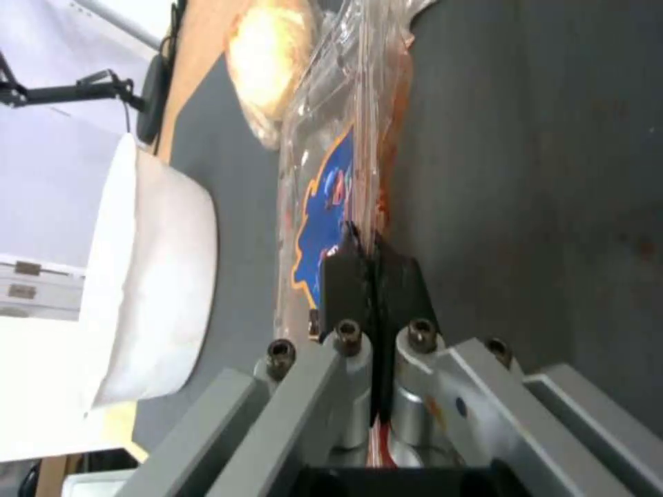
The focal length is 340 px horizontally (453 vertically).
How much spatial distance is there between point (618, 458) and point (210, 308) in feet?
1.072

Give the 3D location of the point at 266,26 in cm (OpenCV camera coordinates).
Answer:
(-4.7, -11.8, 23.7)

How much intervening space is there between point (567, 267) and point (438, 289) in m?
0.054

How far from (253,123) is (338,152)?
0.417 feet

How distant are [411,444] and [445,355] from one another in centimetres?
2.7

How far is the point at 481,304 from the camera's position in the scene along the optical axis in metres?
0.148

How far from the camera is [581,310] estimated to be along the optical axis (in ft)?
0.401

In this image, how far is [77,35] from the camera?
0.762 meters

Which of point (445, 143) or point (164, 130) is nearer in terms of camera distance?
point (445, 143)

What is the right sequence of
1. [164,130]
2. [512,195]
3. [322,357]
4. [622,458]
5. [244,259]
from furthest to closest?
[164,130] → [244,259] → [512,195] → [322,357] → [622,458]

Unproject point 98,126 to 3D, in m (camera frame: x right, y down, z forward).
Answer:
(-0.700, -0.273, 0.994)

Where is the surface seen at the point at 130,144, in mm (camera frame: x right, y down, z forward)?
(-205, -79, 337)

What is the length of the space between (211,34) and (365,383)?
0.532 meters

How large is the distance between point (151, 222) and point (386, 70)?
9.55 inches

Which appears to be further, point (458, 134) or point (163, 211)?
point (163, 211)

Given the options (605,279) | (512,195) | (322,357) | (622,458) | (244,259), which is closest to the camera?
(622,458)

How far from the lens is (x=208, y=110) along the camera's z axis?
448 millimetres

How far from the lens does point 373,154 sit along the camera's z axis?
0.450 ft

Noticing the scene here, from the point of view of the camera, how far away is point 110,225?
0.416m

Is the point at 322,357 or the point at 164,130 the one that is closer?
the point at 322,357

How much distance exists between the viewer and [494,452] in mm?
69

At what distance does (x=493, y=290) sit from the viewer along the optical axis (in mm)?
145

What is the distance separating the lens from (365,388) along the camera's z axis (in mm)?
93
